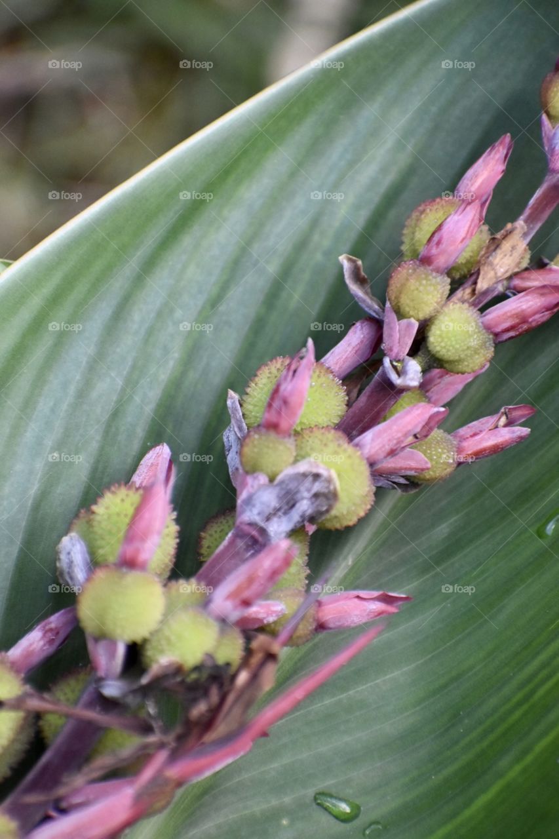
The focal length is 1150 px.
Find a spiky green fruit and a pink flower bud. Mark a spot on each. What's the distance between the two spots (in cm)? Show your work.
Spiky green fruit: pixel (115, 527), depth ≈ 18.0 cm
Pink flower bud: pixel (289, 392), depth ≈ 17.6 cm
Gap across the image ≈ 3.4 cm
Depth gap = 18.0 - 17.6 = 0.4 cm
Total distance = √(gap across the image² + depth gap²) = √(3.4² + 0.4²) = 3.4 cm
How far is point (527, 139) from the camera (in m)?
0.237
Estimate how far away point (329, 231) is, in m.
0.235
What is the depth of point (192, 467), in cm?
22.4
